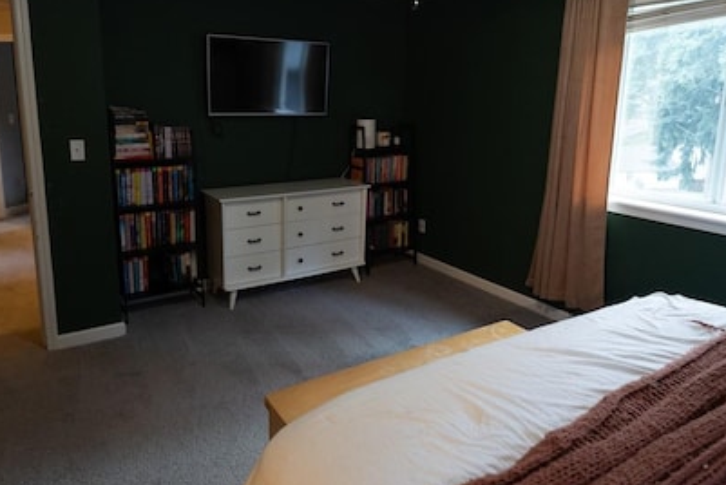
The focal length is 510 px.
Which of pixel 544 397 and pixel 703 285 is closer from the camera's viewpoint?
pixel 544 397

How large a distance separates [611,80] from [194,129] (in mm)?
2682

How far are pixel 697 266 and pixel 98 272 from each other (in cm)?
324

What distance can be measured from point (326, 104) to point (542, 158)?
1.67 meters

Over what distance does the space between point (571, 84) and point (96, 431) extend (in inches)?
119

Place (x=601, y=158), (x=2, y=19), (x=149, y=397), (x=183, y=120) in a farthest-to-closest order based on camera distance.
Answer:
(x=2, y=19) > (x=183, y=120) > (x=601, y=158) > (x=149, y=397)

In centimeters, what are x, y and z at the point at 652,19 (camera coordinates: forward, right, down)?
(271, 154, -120)

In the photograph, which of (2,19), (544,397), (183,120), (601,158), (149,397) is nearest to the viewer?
(544,397)

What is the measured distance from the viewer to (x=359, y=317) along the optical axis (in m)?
3.41

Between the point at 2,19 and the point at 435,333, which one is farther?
the point at 2,19

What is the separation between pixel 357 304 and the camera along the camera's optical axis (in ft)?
11.8

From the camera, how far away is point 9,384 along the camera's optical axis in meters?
2.52

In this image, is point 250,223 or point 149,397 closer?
point 149,397

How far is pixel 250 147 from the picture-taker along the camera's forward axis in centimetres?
382

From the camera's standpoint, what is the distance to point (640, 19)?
2.76 m

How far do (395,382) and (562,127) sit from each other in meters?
2.31

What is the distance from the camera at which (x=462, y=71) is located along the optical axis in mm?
3818

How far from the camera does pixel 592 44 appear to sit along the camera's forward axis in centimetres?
284

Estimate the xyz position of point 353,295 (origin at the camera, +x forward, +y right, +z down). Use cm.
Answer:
(376, -7, 37)

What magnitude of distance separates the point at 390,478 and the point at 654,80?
2772mm

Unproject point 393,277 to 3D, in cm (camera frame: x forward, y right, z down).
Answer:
(415, 24, 26)

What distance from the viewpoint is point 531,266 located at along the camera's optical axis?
350 cm

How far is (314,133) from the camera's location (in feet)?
13.3
